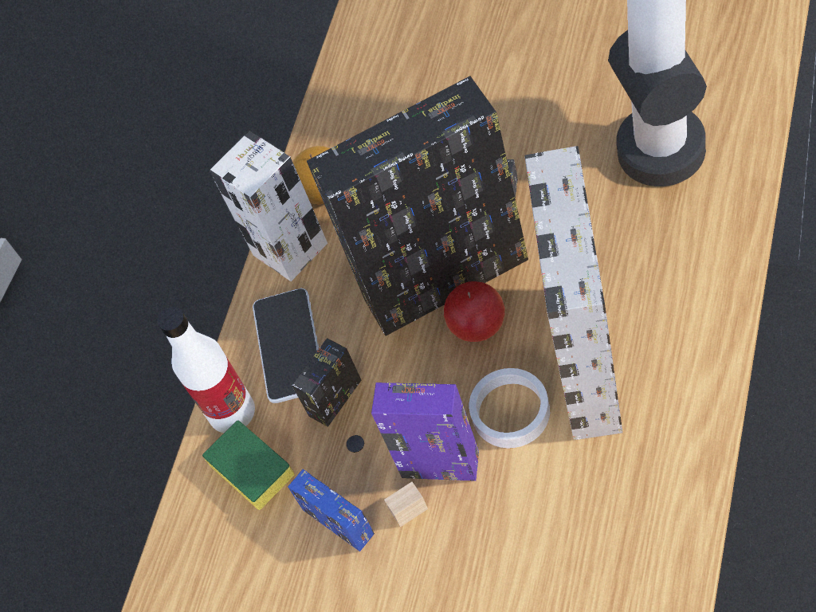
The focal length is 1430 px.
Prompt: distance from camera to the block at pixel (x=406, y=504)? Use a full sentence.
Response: The block at pixel (x=406, y=504) has a depth from the camera of 162 cm.

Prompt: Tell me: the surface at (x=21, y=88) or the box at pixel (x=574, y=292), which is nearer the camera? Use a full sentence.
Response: Looking at the surface at (x=21, y=88) and the box at pixel (x=574, y=292), what sits nearer the lens is the box at pixel (x=574, y=292).

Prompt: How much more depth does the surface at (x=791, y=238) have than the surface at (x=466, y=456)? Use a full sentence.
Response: Relative to the camera, the surface at (x=791, y=238) is deeper than the surface at (x=466, y=456) by 99 cm.

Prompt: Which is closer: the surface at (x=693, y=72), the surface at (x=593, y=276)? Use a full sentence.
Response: Of the two, the surface at (x=693, y=72) and the surface at (x=593, y=276), the one nearest the camera is the surface at (x=593, y=276).

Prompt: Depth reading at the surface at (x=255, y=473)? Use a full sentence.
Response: The estimated depth of the surface at (x=255, y=473) from the camera is 168 cm.

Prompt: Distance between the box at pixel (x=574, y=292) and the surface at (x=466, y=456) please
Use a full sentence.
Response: Measured point to point, the box at pixel (x=574, y=292) and the surface at (x=466, y=456) are 28 cm apart.

